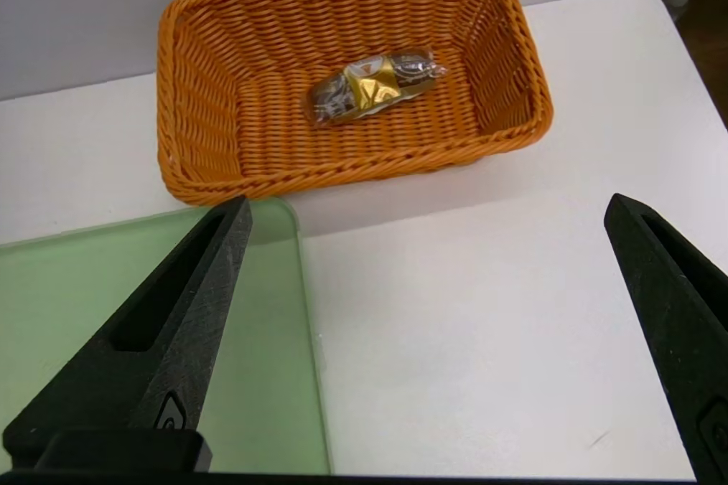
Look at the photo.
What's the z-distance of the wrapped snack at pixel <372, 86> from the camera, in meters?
about 0.420 m
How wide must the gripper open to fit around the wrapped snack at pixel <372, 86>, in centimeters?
about 4.7 cm
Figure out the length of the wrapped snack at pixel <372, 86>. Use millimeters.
about 120 mm
